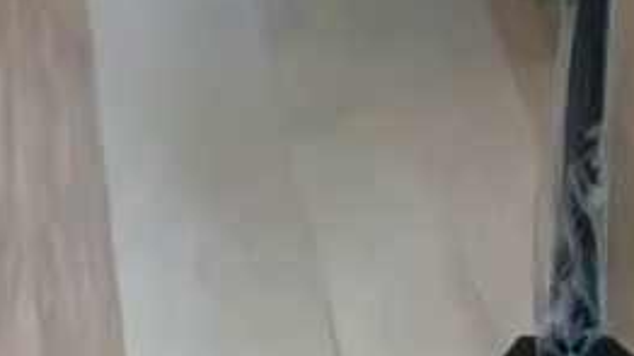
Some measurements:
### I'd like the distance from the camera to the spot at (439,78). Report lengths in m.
0.13 m.

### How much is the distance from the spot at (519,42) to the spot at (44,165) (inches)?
4 in.

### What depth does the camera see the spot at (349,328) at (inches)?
5 in.

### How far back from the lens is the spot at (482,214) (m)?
0.12 m.

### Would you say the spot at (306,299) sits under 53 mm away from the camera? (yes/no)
No.

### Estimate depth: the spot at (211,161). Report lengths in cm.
15 cm.

